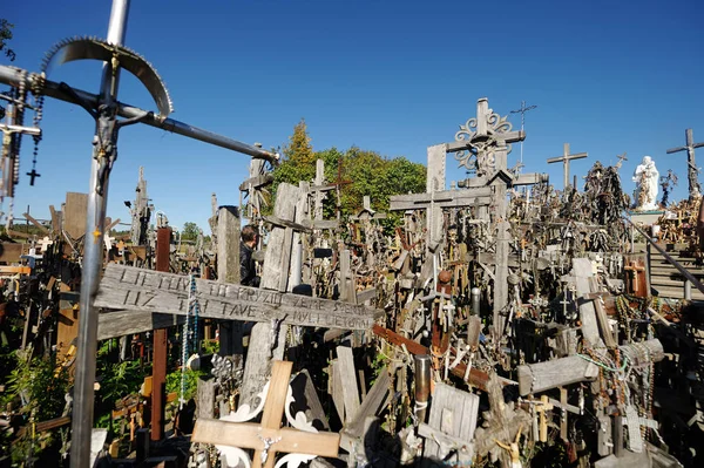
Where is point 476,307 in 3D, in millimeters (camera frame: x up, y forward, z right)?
(-1474, 7117, 2492)

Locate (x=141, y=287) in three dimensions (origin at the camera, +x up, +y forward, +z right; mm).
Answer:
(-375, 2480, -1464)

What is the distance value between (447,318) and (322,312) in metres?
3.04

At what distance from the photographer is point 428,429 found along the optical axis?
2617 mm

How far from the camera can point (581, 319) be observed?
3.95 m

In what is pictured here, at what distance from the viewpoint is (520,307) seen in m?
7.06

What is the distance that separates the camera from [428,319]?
619 centimetres

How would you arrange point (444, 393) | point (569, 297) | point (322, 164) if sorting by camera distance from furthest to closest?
point (322, 164)
point (569, 297)
point (444, 393)

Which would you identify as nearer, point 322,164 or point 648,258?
point 648,258

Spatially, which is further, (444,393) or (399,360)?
(399,360)

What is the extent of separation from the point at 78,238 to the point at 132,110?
230 inches

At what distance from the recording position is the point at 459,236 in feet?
43.2

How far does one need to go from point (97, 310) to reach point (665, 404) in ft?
21.0

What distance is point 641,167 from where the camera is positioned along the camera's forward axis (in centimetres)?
2222

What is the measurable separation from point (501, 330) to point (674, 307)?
3.04 metres

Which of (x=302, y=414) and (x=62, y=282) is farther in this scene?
(x=62, y=282)

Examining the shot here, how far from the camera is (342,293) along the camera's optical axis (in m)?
5.71

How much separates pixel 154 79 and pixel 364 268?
350 inches

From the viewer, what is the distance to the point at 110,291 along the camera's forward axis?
2316 mm

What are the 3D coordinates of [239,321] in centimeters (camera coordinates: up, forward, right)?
(-94, 383, -120)

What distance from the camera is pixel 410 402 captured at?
16.6 ft

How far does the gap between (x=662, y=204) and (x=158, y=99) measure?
25858 millimetres

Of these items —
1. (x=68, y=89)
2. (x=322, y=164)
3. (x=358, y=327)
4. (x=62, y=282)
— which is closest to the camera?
(x=68, y=89)
